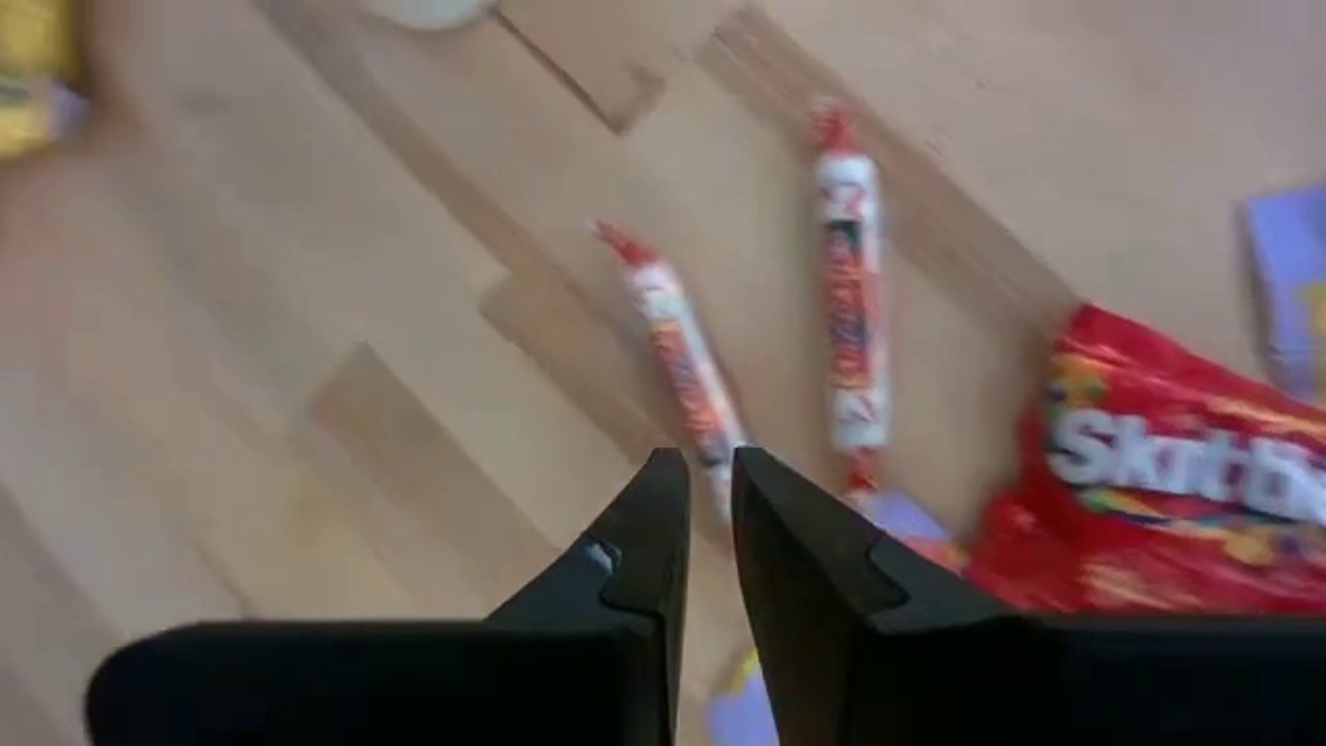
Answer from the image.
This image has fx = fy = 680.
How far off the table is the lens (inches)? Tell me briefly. The camera is 6.3 inches above the table.
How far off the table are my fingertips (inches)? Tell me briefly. The fingertips are 2.1 inches off the table.
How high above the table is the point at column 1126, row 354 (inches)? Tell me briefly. Measured up from the table, the point at column 1126, row 354 is at 0.6 inches.
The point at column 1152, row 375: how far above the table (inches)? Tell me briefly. The point at column 1152, row 375 is 0.7 inches above the table.
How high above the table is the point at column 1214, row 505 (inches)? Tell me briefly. The point at column 1214, row 505 is 0.8 inches above the table.
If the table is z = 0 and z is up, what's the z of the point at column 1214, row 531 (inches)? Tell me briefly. The point at column 1214, row 531 is 0.8 inches above the table.
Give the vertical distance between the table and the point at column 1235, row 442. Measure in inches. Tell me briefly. The point at column 1235, row 442 is 0.8 inches above the table.
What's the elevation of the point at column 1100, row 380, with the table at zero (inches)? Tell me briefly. Relative to the table, the height of the point at column 1100, row 380 is 0.7 inches.
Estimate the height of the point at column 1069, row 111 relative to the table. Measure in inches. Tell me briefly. Measured up from the table, the point at column 1069, row 111 is at 0.0 inches.
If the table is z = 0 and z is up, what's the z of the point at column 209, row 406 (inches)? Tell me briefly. Relative to the table, the height of the point at column 209, row 406 is 0.0 inches.
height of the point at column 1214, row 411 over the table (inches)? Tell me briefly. The point at column 1214, row 411 is 0.8 inches above the table.
